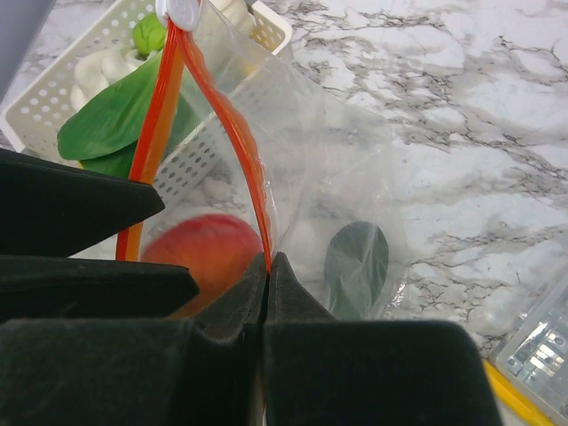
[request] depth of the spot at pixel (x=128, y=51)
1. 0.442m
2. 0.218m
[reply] 1
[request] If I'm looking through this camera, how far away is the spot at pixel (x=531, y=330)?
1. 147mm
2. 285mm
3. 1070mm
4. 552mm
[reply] 2
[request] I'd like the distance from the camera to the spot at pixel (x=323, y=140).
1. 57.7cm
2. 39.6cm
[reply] 2
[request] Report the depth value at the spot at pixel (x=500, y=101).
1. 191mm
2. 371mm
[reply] 2
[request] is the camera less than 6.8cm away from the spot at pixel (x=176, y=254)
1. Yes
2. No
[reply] 2
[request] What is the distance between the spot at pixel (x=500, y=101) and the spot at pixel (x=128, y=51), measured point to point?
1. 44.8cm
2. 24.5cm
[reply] 1
